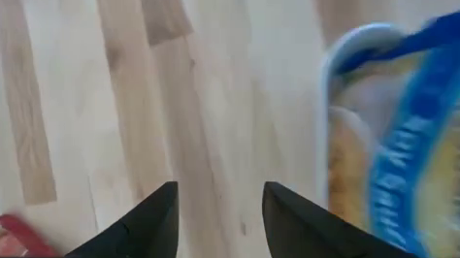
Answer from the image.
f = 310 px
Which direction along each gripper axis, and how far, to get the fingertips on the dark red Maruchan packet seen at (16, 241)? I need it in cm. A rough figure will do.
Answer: 18 centimetres left, then 13 centimetres down, then 14 centimetres forward
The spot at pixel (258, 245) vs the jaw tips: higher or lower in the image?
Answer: Lower
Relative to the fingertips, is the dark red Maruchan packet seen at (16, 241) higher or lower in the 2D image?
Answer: Lower
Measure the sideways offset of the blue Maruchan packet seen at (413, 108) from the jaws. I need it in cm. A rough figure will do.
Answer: 13 centimetres right
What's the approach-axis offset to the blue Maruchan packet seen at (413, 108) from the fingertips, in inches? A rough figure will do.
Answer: 4 inches
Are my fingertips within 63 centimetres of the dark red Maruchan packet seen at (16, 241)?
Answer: Yes
